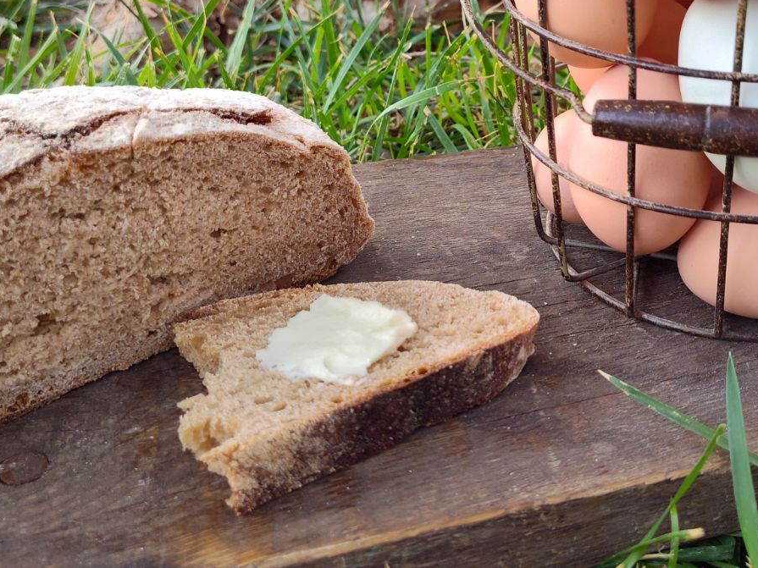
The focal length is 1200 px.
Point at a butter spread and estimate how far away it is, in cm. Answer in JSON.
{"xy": [335, 339], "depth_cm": 34.7}
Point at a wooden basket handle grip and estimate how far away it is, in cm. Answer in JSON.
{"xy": [708, 128], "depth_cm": 29.8}
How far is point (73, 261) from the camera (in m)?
0.342
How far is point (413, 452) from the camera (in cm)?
32.2
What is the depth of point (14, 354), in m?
0.339
